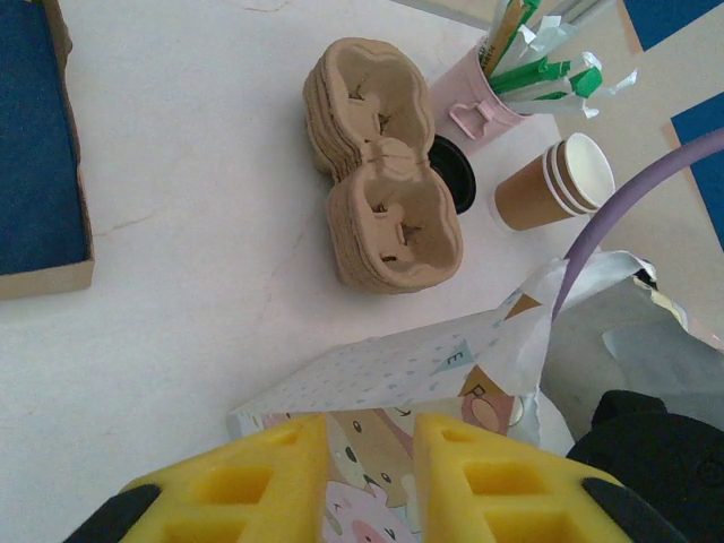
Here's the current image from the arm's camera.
the pink cup vertical alignment error from the gripper's centerline, hand camera = 2 cm up
the pink cup left-right relation to gripper = right
the pink cup ahead of fingertips along the gripper's axis = 40 cm
